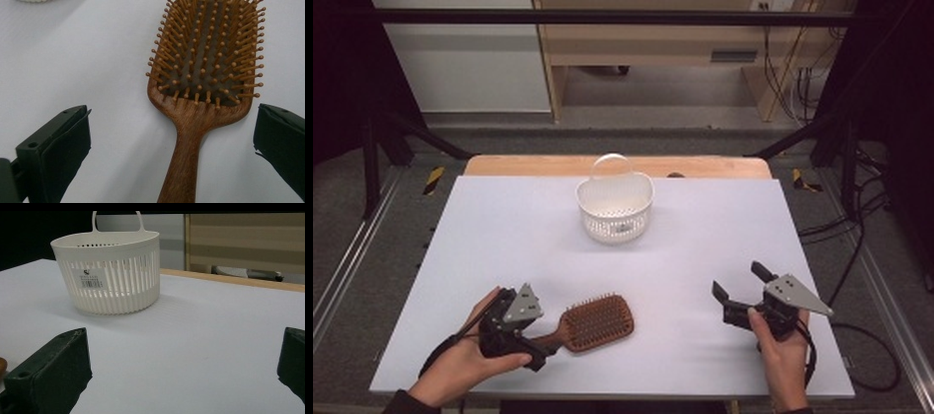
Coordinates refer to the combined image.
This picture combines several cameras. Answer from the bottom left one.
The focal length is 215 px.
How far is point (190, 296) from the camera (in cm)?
36.3
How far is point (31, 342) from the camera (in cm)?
27.0
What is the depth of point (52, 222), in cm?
140.9
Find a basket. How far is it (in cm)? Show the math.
Pixel: (108, 274)
Opposite edges: (56, 260), (159, 260)
Apparent span = 159 − 56 = 103 px
True span ≈ 14.4 cm
Distance from the camera = focal length × true span ÷ apparent span = 215 × 14.4 ÷ 103 = 30.1 cm
